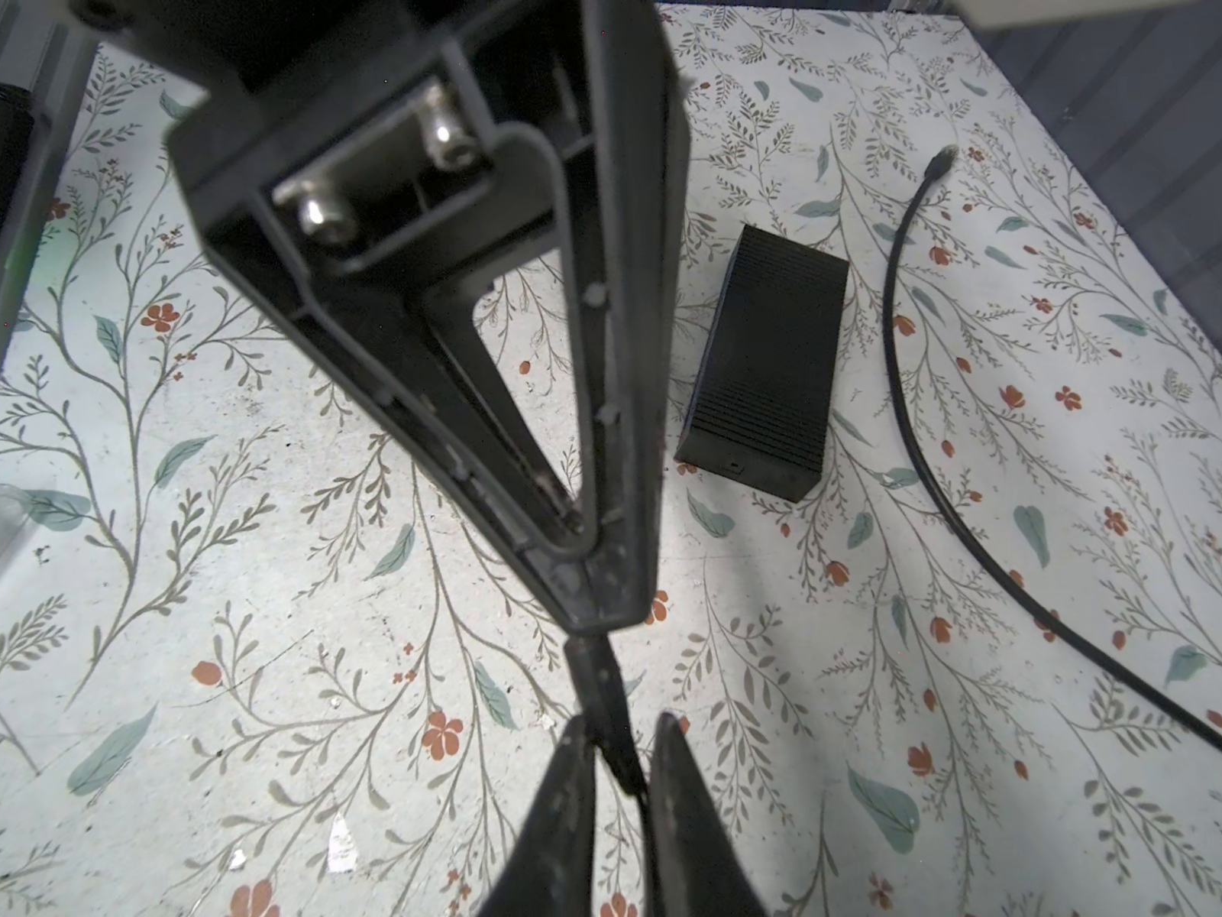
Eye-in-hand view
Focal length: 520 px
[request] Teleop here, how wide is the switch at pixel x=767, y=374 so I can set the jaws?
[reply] Roughly 2.7 inches.
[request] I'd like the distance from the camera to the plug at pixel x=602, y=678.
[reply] Roughly 3.5 inches.
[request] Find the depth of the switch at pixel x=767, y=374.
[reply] Roughly 10.3 inches.
